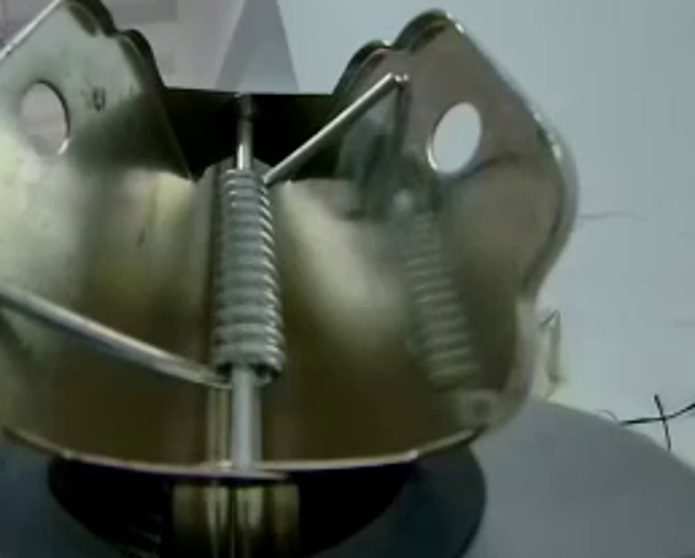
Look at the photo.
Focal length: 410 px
sensor-to-spot at pixel [602, 303] distance: 26 inches.
spatial distance the spot at pixel [602, 303] to the spot at pixel [610, 76]: 13 inches.
the spot at pixel [558, 354] observed depth: 30 inches.
spatial distance the spot at pixel [569, 397] to the spot at pixel [591, 47]: 23 inches.
the spot at pixel [569, 397] depth from viewpoint: 30 inches.
